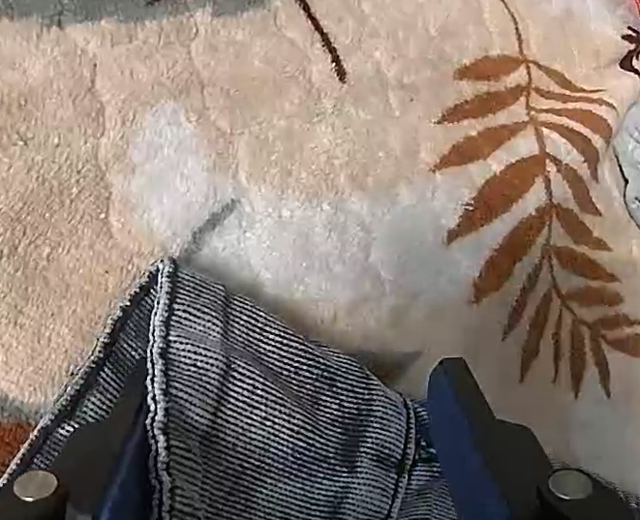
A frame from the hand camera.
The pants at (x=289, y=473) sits 11.9 cm from the camera.
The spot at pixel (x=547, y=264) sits 19.8 cm from the camera.
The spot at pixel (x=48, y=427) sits 10.6 cm from the camera.
